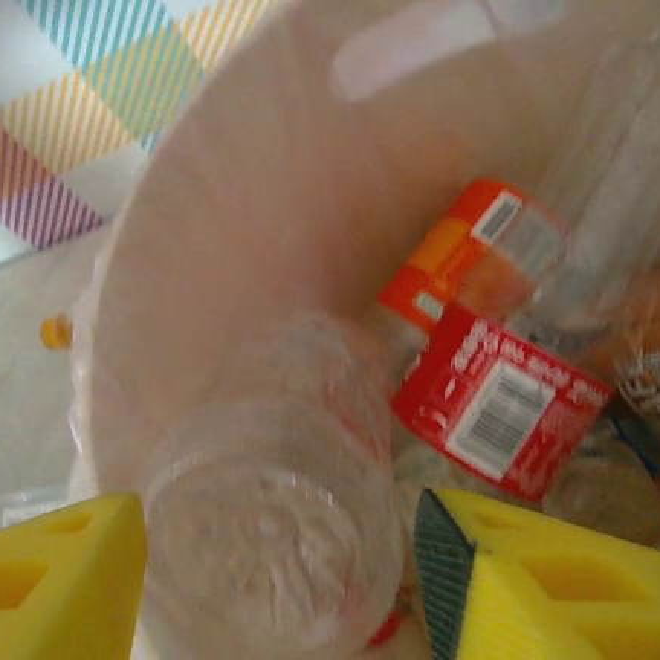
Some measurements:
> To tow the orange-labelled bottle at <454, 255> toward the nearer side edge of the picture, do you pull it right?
Yes.
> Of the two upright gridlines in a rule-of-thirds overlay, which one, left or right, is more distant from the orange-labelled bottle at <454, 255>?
Left.
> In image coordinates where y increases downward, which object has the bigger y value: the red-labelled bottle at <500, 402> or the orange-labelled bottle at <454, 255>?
The red-labelled bottle.
